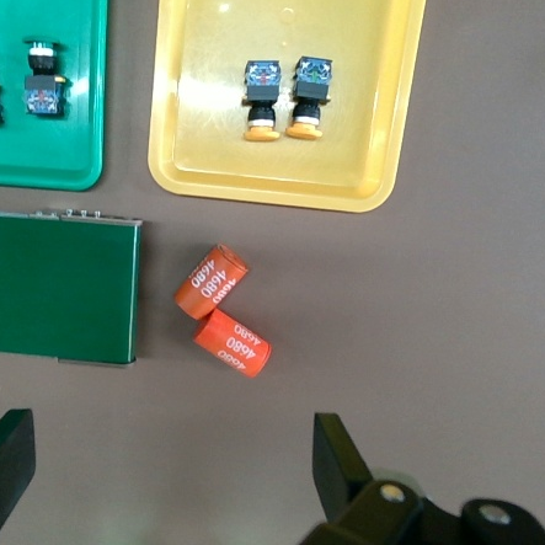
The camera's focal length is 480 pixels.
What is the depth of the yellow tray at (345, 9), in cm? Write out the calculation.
Real span ≈ 26.4 cm
Opposite edges: (155, 65), (410, 84)
Span in pixels = √((410 − 155)² + (84 − 65)²) = 256 px
Distance from the camera = focal length × real span ÷ span in pixels = 480 × 26.4 ÷ 256 = 49.5 cm
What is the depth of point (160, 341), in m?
0.578
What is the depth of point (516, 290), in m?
0.552
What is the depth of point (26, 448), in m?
0.145
